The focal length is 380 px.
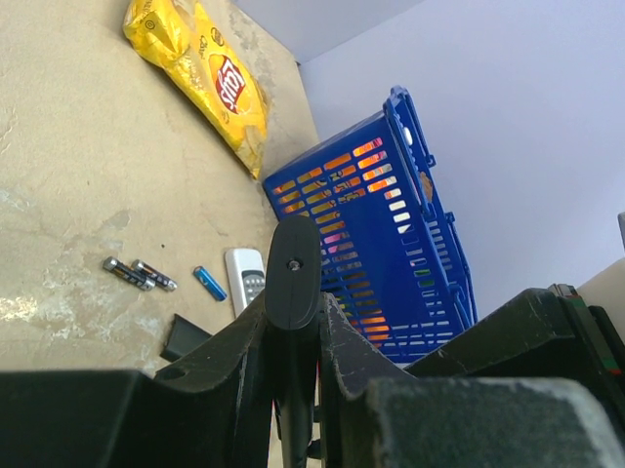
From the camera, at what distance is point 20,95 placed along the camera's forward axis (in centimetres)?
26.6

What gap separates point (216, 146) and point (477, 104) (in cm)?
54.1

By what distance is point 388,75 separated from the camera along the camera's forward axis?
81.1cm

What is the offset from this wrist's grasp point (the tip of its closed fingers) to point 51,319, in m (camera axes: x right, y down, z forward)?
(-0.164, 0.029, 0.094)

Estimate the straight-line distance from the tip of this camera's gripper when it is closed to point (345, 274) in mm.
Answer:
405

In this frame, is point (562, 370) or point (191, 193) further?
point (191, 193)

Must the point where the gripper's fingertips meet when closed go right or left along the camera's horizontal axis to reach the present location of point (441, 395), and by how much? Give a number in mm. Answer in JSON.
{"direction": "right", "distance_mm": 19}

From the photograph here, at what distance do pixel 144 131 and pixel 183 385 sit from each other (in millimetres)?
356

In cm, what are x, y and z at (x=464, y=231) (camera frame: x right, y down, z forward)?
(29.3, -1.1, 76.5)

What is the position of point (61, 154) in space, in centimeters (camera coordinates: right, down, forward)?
(-19.2, -6.2, 28.0)

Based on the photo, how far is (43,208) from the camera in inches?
10.14

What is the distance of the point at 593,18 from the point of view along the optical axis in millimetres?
663

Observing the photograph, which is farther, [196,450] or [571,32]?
[571,32]

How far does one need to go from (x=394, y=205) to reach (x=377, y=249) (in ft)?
0.222

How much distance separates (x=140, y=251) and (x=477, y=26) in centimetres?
75.2

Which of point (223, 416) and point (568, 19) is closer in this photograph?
point (223, 416)

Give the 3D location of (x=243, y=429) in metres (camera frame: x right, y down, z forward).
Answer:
(-0.017, 0.042, 0.083)

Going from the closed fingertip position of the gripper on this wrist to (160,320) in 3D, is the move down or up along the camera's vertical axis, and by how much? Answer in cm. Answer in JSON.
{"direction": "down", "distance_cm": 4.6}

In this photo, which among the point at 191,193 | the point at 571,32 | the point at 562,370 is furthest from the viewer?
the point at 571,32

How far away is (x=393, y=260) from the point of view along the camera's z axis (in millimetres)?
510

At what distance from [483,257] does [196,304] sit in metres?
0.592

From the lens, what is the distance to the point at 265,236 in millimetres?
507

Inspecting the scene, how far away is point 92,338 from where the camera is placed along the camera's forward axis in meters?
0.263

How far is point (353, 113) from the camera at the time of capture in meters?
0.842

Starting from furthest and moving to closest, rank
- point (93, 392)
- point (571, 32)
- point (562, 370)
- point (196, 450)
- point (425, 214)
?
point (571, 32)
point (425, 214)
point (562, 370)
point (196, 450)
point (93, 392)

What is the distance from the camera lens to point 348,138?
0.467m

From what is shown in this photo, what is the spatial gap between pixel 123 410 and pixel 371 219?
0.472 metres
